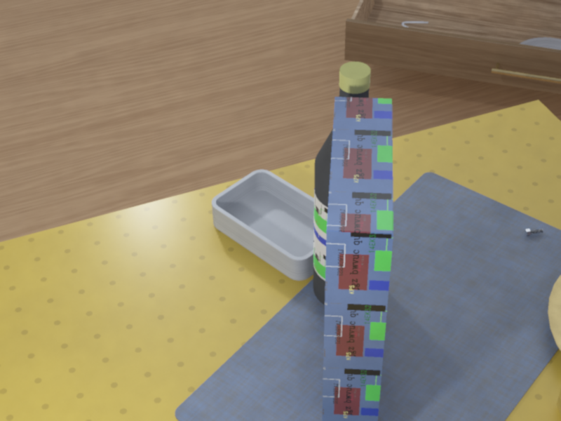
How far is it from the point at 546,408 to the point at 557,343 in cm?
7.6

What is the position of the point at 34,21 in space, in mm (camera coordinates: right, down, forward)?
(-693, -533, 2822)

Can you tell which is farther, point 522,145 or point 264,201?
point 522,145

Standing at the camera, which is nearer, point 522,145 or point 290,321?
point 290,321

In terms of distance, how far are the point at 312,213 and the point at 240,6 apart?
5.693ft

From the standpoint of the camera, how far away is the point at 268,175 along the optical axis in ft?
4.161

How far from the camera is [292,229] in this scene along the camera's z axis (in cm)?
123.5

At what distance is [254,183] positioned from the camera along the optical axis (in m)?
1.278

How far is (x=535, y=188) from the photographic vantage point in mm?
1295

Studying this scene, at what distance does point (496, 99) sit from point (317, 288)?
4.929 ft

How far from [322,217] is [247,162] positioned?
4.224ft

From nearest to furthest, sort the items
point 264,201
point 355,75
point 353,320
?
1. point 353,320
2. point 355,75
3. point 264,201

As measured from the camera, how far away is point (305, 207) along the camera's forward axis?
1246 millimetres

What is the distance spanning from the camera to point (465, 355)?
3.564 feet

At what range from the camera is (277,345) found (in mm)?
1100

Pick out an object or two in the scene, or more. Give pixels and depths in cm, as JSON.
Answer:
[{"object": "box", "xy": [357, 257], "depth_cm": 81.7}]

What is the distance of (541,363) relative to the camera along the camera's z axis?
107.6cm

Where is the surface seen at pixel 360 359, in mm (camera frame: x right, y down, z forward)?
(72, 134, 901)
